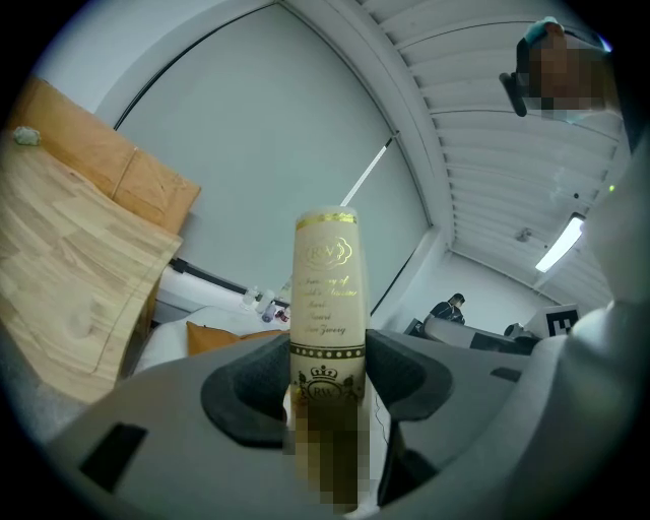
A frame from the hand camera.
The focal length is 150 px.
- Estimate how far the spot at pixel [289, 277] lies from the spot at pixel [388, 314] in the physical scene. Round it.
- ~1.9 meters
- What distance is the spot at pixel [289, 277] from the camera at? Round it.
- ~1.4 meters
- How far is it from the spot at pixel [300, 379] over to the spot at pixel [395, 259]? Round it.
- ~2.4 meters
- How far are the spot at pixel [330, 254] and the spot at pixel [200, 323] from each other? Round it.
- ~0.8 meters
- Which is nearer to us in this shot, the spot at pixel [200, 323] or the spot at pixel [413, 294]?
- the spot at pixel [200, 323]
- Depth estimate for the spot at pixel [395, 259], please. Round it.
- ~2.2 meters
